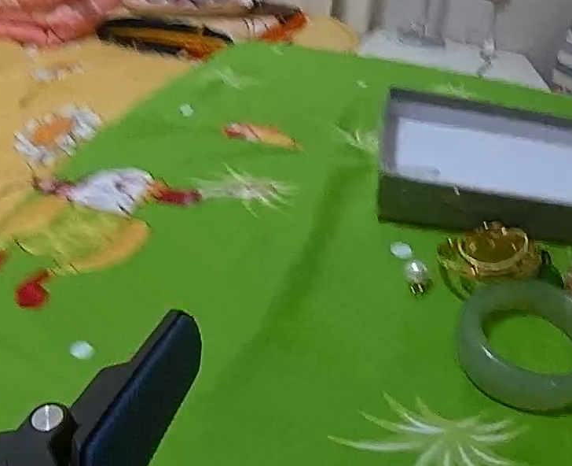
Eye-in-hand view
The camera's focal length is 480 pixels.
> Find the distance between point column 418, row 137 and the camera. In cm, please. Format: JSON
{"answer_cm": 40.3}
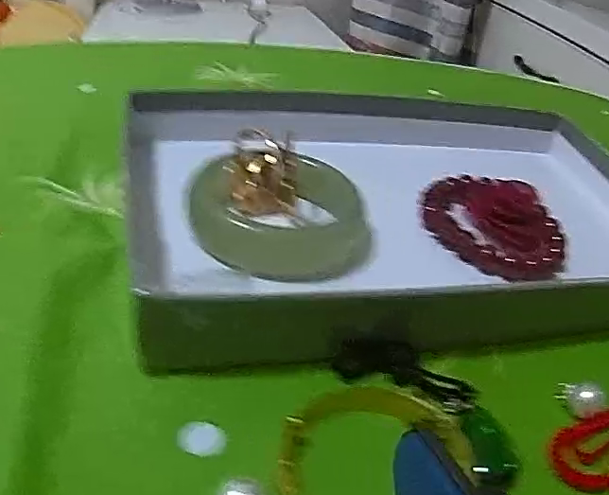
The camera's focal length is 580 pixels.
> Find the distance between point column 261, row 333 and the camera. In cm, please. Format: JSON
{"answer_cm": 18.4}
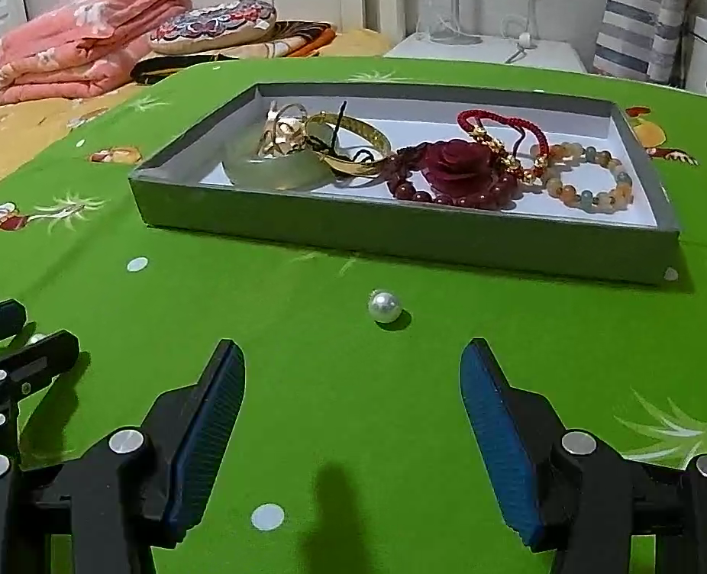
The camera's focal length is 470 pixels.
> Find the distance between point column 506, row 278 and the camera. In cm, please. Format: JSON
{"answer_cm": 20.8}
